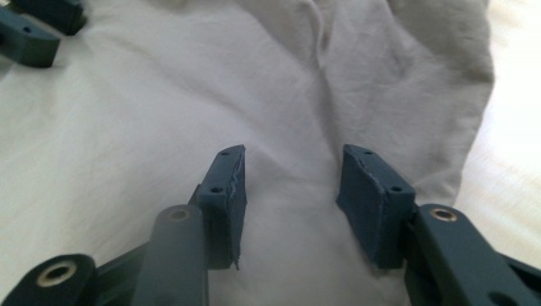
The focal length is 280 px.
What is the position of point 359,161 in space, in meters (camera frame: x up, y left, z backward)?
(-0.003, -0.027, -0.083)

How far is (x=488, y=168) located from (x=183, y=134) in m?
0.13

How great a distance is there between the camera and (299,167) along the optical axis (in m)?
0.10

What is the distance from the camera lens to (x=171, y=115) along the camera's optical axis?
113 millimetres

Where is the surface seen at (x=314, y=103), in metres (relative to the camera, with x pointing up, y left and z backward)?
(0.020, -0.018, -0.112)

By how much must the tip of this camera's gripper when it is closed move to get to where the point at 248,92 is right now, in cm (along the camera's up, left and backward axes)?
(3.2, 1.8, -0.7)

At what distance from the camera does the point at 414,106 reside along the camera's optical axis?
0.11 m

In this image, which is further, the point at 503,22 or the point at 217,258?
the point at 503,22

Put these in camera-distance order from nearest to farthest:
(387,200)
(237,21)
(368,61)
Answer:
(387,200), (368,61), (237,21)

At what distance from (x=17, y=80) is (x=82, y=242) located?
0.373 feet

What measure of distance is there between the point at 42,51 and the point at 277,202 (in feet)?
0.46

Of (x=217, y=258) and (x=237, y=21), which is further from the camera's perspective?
(x=237, y=21)

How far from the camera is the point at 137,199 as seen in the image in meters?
0.10

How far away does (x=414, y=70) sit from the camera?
12.0 centimetres

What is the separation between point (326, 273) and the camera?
8.3cm

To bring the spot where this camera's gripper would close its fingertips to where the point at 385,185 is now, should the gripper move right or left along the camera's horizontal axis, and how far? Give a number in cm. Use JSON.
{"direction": "right", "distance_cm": 2.1}

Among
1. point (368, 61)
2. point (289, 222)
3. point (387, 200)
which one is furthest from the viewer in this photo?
point (368, 61)

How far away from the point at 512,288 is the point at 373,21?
0.421 ft

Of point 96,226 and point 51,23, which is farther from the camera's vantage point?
point 51,23

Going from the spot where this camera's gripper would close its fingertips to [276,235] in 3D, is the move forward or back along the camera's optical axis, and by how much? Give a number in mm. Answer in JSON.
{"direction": "back", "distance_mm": 23}

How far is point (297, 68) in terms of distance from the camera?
0.413 feet

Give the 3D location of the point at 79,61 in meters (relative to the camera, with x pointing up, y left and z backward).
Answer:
(0.049, 0.103, -0.149)

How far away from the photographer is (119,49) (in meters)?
0.14

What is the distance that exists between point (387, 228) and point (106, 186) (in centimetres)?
9.1

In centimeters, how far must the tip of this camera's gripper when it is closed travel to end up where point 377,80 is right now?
5.1

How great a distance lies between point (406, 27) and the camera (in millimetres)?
134

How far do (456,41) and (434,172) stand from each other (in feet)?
0.23
